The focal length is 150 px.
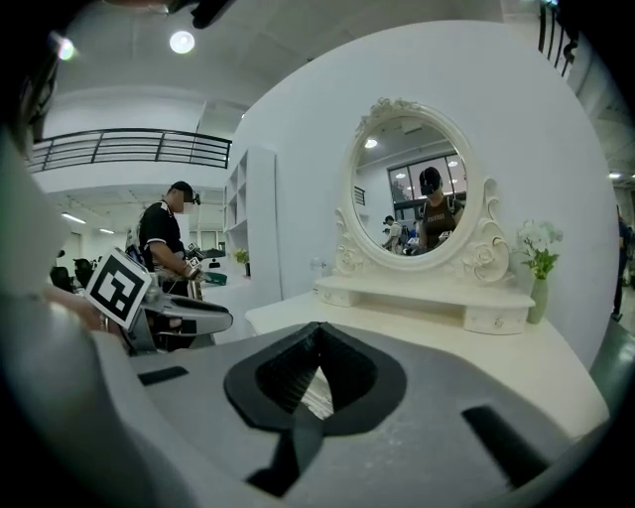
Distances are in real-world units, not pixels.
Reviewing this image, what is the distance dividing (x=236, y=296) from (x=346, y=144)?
1186 millimetres

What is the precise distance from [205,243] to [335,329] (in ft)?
14.660

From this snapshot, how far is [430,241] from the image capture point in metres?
0.456

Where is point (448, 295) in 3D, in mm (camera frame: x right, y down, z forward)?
(357, 123, 327)

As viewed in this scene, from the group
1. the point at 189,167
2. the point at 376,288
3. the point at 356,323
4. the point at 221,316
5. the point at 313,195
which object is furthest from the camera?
the point at 189,167

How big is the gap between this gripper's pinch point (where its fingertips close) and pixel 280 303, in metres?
0.614

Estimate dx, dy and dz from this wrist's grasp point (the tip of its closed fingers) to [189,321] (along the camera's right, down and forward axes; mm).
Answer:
(-154, 36, 34)

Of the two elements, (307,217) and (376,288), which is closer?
(376,288)

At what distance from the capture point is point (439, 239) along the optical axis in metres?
0.432

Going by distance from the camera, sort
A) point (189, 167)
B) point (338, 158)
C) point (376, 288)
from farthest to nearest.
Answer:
1. point (189, 167)
2. point (338, 158)
3. point (376, 288)

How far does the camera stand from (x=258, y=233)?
1.120 metres

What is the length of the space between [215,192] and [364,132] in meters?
3.744

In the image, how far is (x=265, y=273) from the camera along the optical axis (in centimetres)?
114.5

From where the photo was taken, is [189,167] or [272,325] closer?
[272,325]

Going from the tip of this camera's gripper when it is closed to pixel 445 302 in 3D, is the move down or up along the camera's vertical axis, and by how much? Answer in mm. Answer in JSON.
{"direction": "down", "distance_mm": 82}

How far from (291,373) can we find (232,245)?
1.801m

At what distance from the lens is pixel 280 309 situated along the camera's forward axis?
1.937 feet

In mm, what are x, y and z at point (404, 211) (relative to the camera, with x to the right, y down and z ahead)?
(327, -148, 520)

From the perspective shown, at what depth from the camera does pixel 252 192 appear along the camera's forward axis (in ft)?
3.592

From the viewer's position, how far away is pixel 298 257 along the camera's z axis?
1020mm

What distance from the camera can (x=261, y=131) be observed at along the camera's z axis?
1.505 meters

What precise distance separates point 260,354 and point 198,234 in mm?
4522

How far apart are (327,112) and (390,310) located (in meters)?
1.119

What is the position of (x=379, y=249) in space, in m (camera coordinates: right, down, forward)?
(0.239, -0.004, 0.567)

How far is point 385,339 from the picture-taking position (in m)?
0.076

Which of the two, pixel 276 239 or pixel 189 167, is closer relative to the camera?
pixel 276 239

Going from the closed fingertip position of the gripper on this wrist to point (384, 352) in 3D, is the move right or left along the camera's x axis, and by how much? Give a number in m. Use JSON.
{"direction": "right", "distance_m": 0.040}
